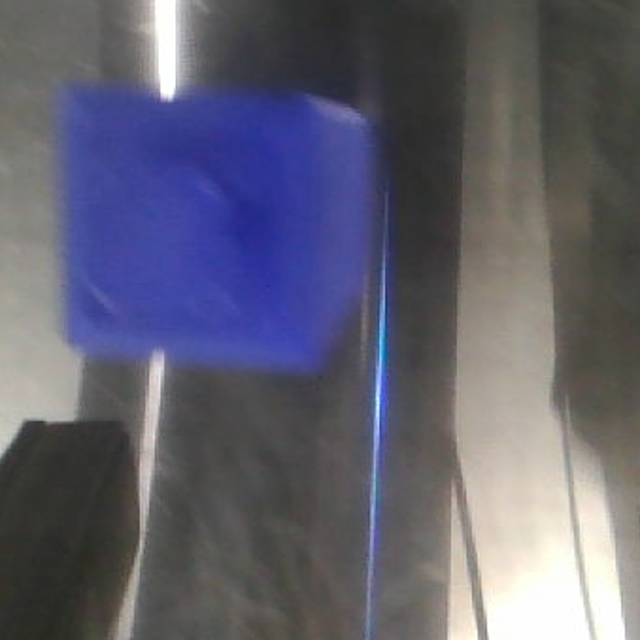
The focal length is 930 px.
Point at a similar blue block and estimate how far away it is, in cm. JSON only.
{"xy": [221, 206], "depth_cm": 15.6}
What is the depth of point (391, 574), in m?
0.23
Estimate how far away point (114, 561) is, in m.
0.10
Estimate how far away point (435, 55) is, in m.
0.22
